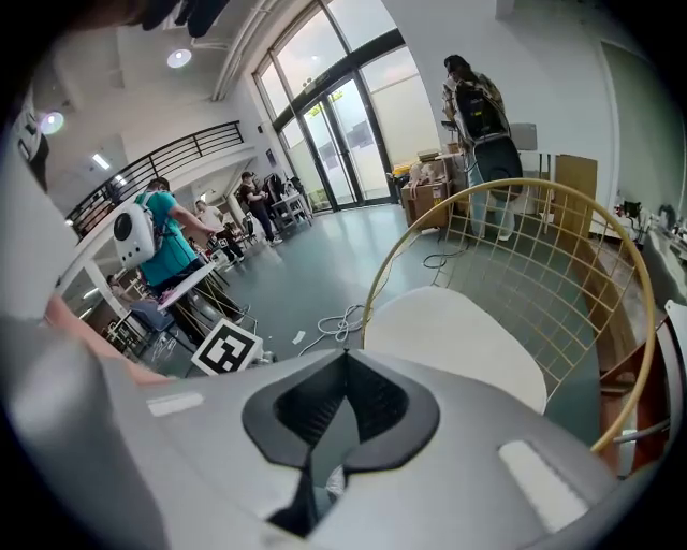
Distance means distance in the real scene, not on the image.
Question: What's the spatial distance between the point at [250, 141] and the point at [235, 247]?
Answer: My estimate is 10.6 ft.

Question: Based on this photo, what's the distance between the point at [291, 269] and the point at [273, 203]?
Answer: 9.0 ft

Question: In this picture, how far from the camera is the point at [273, 203]?
Answer: About 12.4 ft from the camera.

